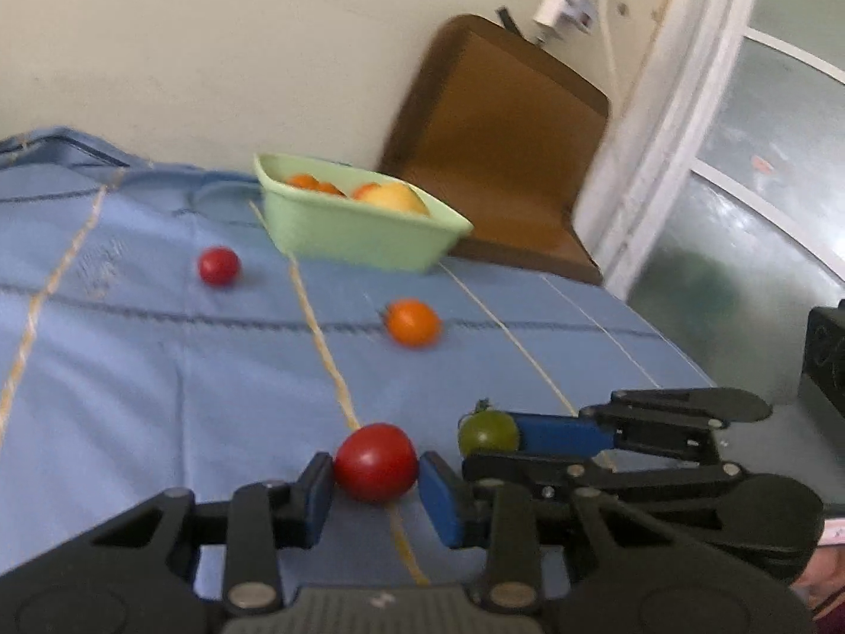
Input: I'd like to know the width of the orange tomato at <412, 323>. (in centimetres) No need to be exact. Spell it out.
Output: Three centimetres.
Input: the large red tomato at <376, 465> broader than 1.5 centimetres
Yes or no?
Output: Yes.
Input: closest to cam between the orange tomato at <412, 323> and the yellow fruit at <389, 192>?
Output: The orange tomato.
